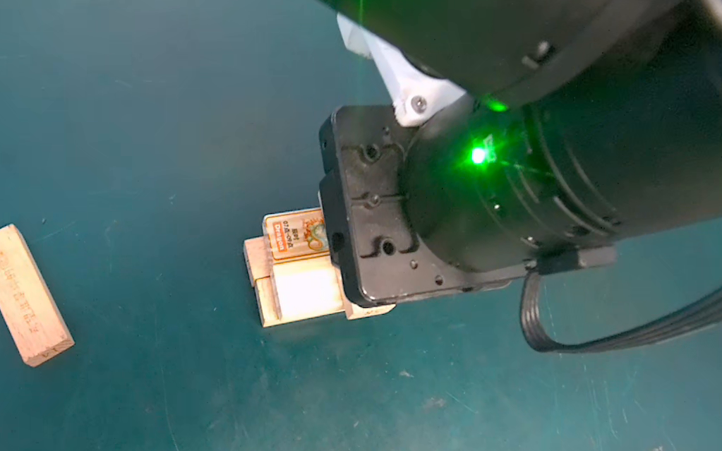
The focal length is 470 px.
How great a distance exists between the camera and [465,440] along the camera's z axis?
28.7cm

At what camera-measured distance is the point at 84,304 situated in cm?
25.3

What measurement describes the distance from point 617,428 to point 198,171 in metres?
0.308

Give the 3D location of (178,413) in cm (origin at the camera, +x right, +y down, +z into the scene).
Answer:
(-10.3, 9.9, 24.5)

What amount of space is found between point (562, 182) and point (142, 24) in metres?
0.328

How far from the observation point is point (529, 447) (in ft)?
0.976

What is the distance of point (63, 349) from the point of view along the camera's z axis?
0.239m

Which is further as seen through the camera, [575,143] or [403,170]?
[403,170]

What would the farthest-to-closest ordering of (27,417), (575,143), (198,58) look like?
1. (198,58)
2. (27,417)
3. (575,143)

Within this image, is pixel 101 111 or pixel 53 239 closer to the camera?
pixel 53 239

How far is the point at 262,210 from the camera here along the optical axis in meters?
0.309

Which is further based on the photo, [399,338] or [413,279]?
[399,338]

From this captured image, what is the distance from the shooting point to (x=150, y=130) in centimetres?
30.9

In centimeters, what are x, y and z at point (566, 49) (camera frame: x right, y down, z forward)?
(3.7, -3.0, 10.0)

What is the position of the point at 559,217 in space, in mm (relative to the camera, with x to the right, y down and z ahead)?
(48, -1, 131)

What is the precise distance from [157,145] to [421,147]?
0.696 feet

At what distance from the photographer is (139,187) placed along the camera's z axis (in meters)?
0.291

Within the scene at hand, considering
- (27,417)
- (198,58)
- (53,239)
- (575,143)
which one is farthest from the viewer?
(198,58)

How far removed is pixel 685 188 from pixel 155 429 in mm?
246

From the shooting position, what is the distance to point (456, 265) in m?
0.171

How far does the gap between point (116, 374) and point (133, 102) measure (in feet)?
0.570

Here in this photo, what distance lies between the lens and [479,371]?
0.308 meters
